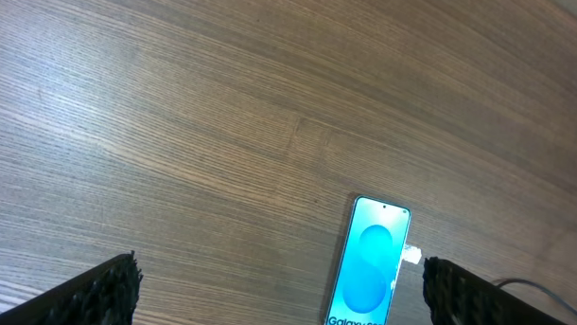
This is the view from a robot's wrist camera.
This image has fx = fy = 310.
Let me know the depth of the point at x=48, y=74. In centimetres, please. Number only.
26.0
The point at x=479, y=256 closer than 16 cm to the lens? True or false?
false
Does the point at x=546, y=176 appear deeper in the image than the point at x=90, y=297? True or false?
true
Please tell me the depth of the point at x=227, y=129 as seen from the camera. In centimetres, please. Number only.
30.0
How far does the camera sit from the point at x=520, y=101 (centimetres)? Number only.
40.4
